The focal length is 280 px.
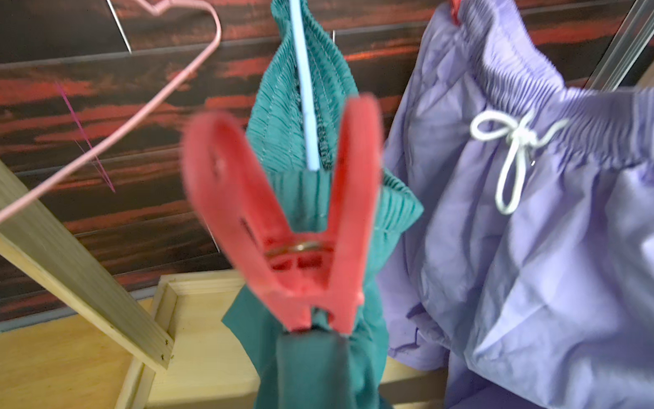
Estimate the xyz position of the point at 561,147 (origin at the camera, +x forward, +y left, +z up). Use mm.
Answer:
(183, -147, 33)

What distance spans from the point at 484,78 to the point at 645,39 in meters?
0.44

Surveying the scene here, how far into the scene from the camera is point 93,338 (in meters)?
0.45

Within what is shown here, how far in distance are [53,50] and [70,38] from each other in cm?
2.2

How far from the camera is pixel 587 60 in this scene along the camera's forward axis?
1.572ft

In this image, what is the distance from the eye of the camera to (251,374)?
0.41 metres

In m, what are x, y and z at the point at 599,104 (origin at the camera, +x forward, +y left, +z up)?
(0.168, -0.156, 0.053)

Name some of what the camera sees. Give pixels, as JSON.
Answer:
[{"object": "red plastic clothespin", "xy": [349, 212]}]

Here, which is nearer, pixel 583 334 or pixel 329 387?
pixel 329 387

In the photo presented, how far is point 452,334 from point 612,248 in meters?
0.19

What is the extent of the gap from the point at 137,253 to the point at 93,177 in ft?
0.51

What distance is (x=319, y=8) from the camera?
0.32 meters

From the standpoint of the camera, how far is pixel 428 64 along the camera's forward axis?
0.984 feet

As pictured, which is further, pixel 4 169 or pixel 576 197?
pixel 4 169

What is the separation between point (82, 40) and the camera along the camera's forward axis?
0.28 meters

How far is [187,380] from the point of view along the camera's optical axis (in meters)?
0.40

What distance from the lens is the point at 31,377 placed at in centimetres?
40.9

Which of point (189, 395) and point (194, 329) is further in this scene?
point (194, 329)
